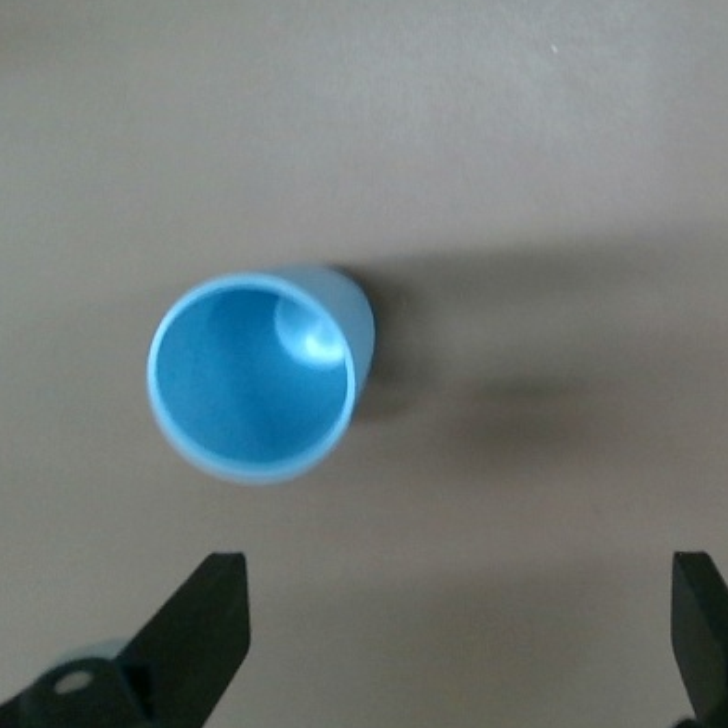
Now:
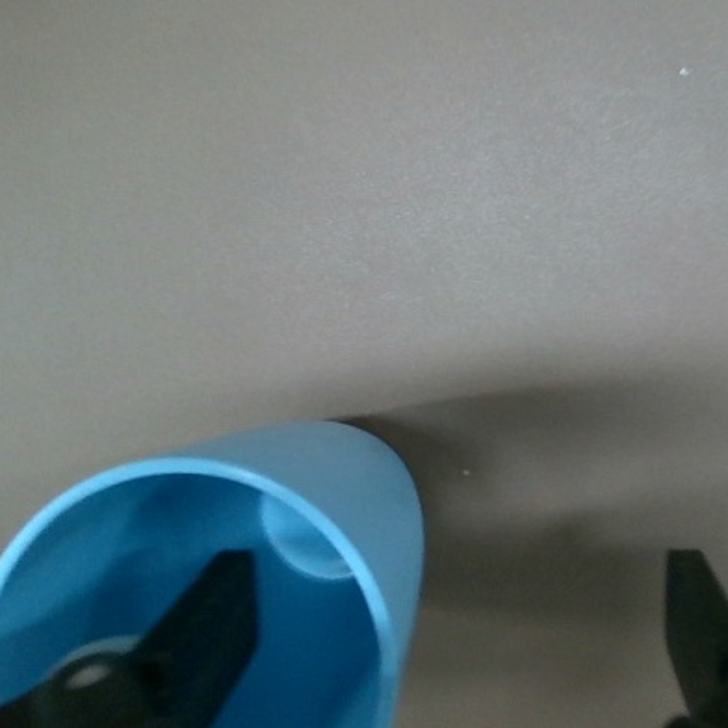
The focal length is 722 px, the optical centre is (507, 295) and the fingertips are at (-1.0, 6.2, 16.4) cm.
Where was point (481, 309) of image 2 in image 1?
[417, 199]
